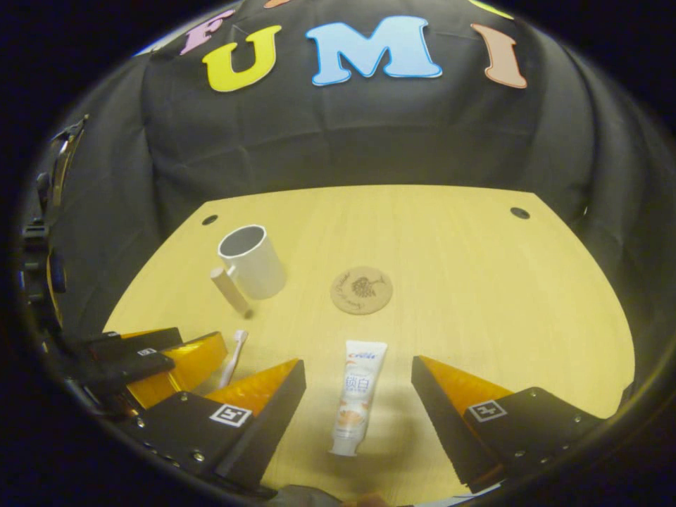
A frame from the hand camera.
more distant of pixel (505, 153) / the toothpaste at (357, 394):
Pixel (505, 153)
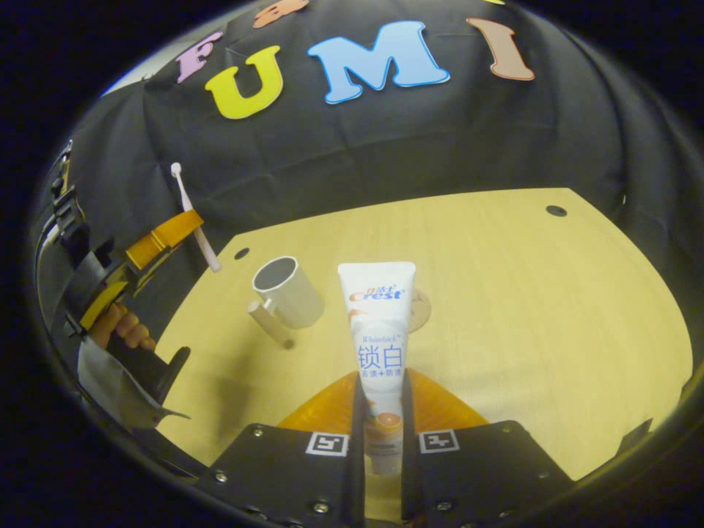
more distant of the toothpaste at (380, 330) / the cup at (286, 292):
The cup
